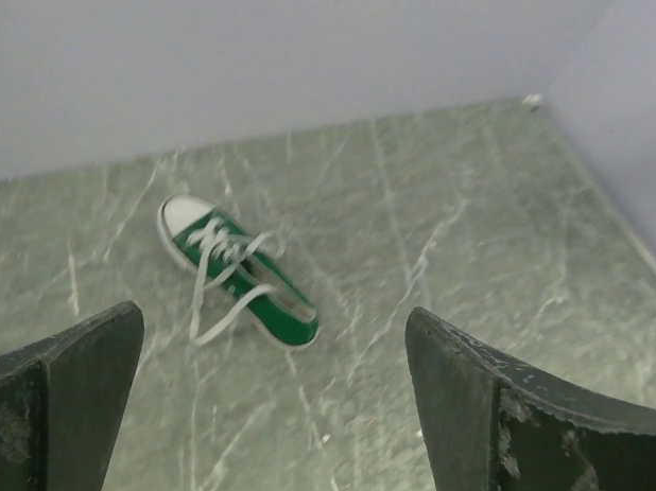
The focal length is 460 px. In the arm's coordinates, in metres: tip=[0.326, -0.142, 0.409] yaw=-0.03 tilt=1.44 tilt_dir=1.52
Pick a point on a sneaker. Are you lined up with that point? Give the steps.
Sneaker: pixel (241, 274)
Spot straight below the gripper: (230, 468)
Error right in the image ≈ -0.006 m (measured parallel to the ground, though from here the point appears right of the landing spot)
Error up in the image ≈ 0.206 m
Image right, in the arm's axes = (cos(yaw), sin(yaw)) = (cos(-0.03), sin(-0.03)) = (1.000, -0.030)
Image up, in the arm's axes = (-sin(yaw), cos(yaw)) = (0.030, 1.000)
Move = error right × image right + error up × image up = -0.006 × (1.000, -0.030) + 0.206 × (0.030, 1.000) = (0.000, 0.206) m
Goal = tip + move = (0.326, -0.142) + (0.000, 0.206) = (0.326, 0.064) m
Length of the move = √(0.000² + 0.206²) = 0.206 m
Lined up (within 0.02 m)? 0.206 ≥ 0.02, so no
